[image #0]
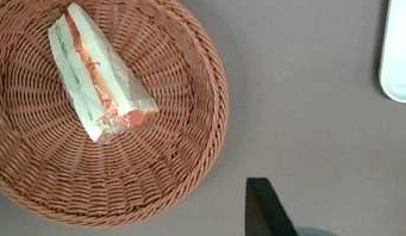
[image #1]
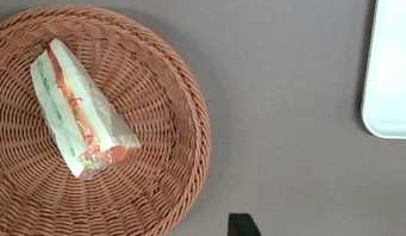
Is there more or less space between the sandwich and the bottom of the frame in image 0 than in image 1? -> more
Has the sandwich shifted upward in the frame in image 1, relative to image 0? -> no
